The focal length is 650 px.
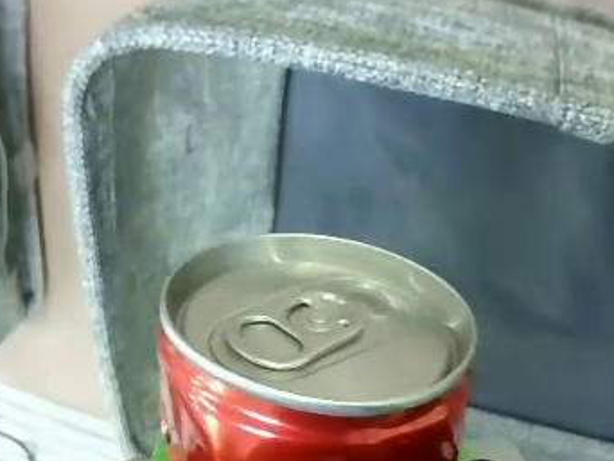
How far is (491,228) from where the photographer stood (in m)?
0.272

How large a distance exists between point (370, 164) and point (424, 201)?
28 mm

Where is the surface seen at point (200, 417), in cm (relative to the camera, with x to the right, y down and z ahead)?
(-1.8, 3.2, 10.8)

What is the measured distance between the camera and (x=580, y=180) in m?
0.251

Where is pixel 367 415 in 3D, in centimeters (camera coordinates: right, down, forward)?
(1.0, 3.0, 10.3)

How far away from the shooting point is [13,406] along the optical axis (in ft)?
2.115

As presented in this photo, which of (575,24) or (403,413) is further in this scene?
(575,24)

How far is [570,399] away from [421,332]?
0.219 m

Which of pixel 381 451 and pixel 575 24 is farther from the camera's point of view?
pixel 575 24

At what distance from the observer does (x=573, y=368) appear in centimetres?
29.2

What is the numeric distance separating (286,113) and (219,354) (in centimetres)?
17.4

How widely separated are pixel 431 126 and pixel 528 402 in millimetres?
150

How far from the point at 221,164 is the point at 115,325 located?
79mm

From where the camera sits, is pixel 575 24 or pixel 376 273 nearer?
pixel 376 273

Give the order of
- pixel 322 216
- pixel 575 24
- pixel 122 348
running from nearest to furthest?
1. pixel 575 24
2. pixel 122 348
3. pixel 322 216

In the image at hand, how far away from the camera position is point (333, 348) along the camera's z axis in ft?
0.376

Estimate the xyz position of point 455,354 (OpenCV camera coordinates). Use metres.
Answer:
(0.027, 0.023, 0.117)

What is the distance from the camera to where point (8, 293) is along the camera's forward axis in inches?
12.83

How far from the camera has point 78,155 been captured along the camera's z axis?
18.8 cm

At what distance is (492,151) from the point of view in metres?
0.257

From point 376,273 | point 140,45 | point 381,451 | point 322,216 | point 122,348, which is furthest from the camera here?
point 322,216

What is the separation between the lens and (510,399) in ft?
1.015

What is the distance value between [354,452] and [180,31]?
110mm
